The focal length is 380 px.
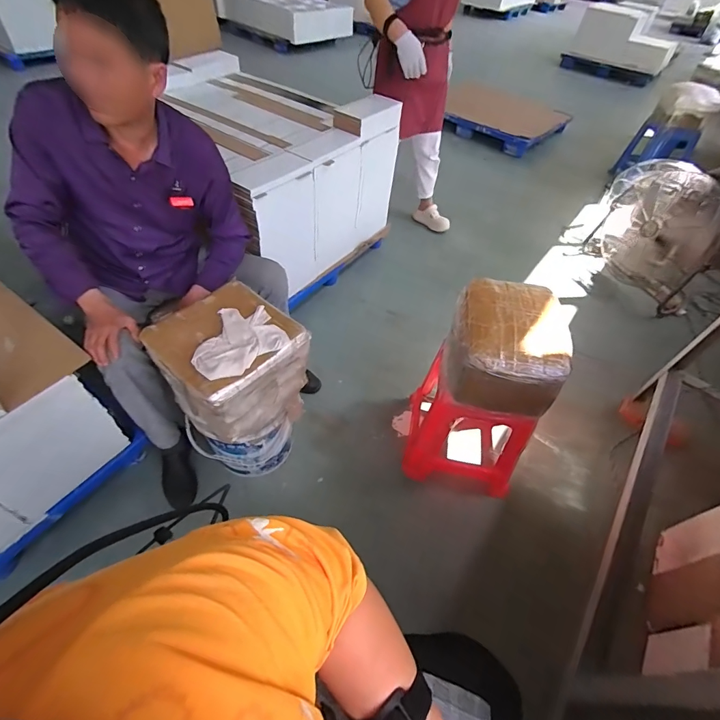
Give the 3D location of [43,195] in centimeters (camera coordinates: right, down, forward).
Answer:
(-75.2, -39.2, 90.8)

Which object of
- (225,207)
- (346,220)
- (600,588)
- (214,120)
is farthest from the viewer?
(346,220)

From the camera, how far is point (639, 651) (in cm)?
111.0

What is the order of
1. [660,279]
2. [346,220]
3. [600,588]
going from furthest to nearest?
1. [660,279]
2. [346,220]
3. [600,588]

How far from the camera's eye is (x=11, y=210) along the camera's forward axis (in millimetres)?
886

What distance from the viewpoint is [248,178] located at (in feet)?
4.21

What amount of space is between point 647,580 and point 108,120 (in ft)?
6.51

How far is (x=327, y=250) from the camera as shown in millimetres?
1769

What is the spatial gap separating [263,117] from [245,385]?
1279 millimetres

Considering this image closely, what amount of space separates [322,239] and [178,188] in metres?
0.75

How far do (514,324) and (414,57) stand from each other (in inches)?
52.24

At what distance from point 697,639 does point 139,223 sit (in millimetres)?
1841

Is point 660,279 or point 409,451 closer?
point 409,451

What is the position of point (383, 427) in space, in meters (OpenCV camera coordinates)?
(0.092, 0.263, 1.495)

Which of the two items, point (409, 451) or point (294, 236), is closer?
point (409, 451)

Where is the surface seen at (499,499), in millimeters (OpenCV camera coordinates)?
(473, 473, 1300)

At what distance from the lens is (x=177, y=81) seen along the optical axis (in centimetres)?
176.7

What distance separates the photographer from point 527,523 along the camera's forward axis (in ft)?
4.33

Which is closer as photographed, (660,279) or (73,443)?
(73,443)

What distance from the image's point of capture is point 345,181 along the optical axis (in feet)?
5.32

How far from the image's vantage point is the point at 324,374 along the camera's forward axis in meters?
1.64

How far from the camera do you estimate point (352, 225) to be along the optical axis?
1833 mm
